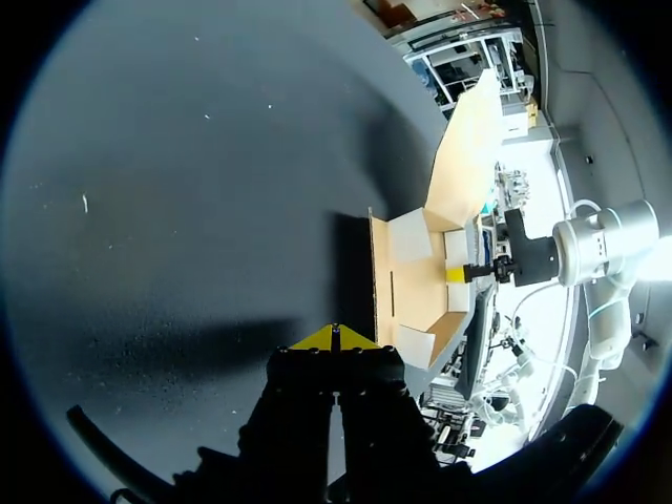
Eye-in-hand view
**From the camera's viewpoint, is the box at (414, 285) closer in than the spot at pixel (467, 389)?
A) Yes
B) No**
A

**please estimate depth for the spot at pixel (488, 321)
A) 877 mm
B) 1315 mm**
B

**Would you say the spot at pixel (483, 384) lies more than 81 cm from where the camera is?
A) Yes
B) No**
A

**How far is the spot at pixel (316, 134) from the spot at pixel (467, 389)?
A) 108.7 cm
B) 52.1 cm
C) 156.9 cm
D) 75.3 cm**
C

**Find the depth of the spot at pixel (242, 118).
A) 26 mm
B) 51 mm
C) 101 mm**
C

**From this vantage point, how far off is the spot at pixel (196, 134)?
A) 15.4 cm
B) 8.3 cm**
B

